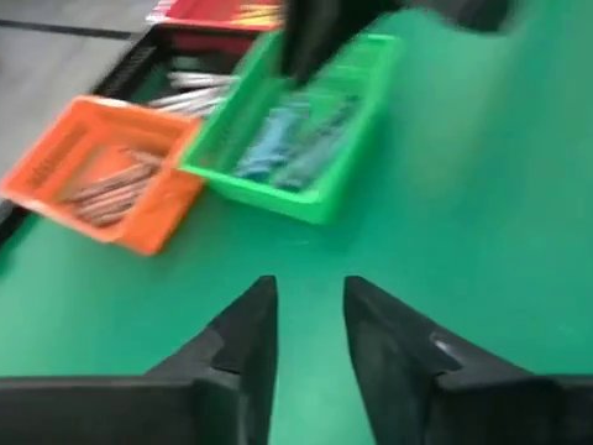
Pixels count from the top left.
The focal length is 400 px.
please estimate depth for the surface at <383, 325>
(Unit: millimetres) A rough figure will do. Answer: About 76 mm.
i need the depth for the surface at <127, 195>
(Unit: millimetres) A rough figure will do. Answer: About 354 mm.
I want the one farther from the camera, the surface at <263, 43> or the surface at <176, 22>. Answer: The surface at <176, 22>.
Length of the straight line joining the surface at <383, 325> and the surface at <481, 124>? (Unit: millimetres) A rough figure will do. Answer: About 276 mm.
